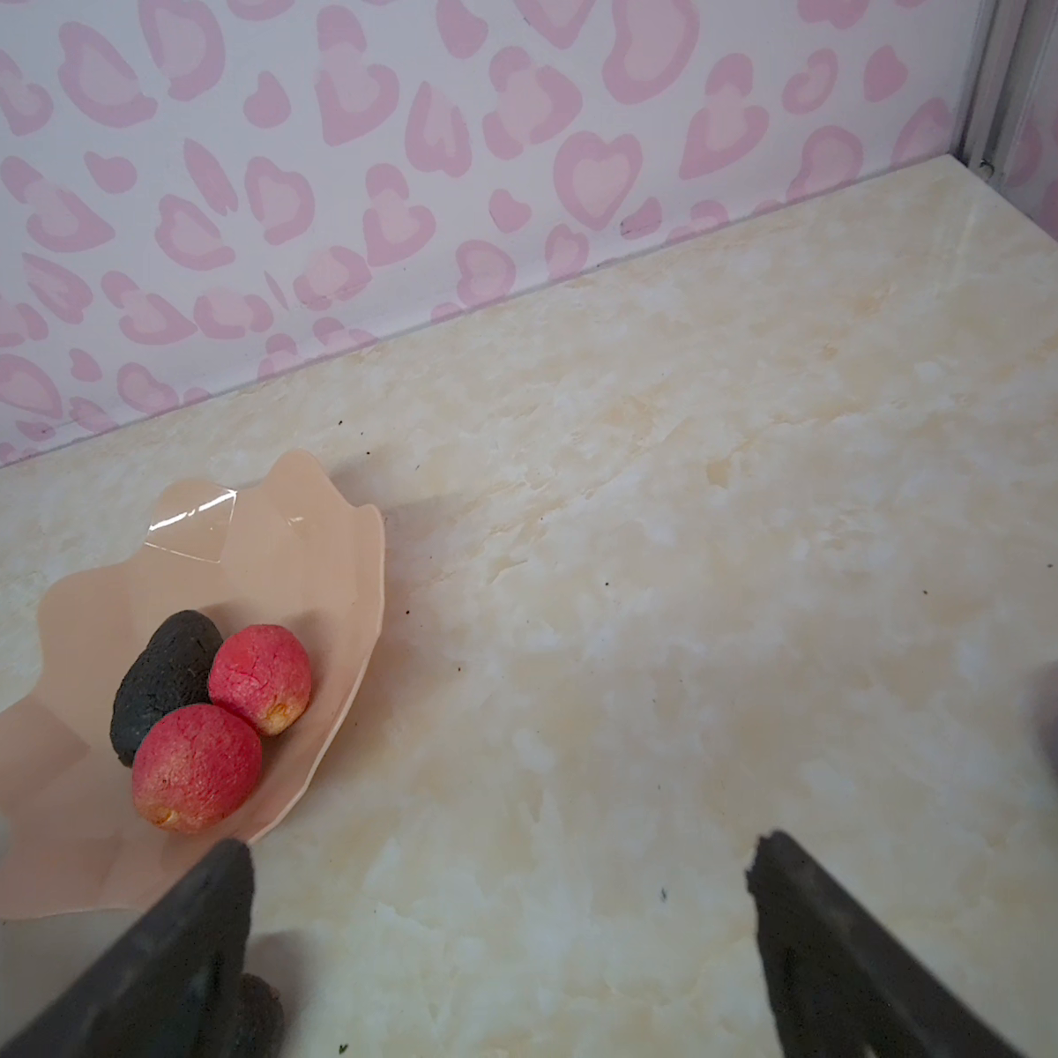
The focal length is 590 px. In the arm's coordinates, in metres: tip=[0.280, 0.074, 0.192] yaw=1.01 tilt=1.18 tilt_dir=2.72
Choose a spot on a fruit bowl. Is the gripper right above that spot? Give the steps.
Fruit bowl: pixel (269, 553)
Going straight down, the gripper lands at: (644, 977)
Gap right in the picture ≈ -0.209 m
Gap up in the picture ≈ 0.224 m
Picture right, in the arm's axes = (cos(yaw), sin(yaw)) = (cos(1.01), sin(1.01)) = (0.532, 0.847)
Picture up, in the arm's axes = (-sin(yaw), cos(yaw)) = (-0.847, 0.532)
Move = gap right * picture right + gap up * picture up = -0.209 * (0.532, 0.847) + 0.224 * (-0.847, 0.532) = (-0.301, -0.058) m
Goal = tip + move = (0.280, 0.074) + (-0.301, -0.058) = (-0.021, 0.016) m
Distance to move = sqrt((-0.301)^2 + (-0.058)^2) = 0.307 m
Lined up (within 0.02 m)? 0.307 >= 0.02, so no
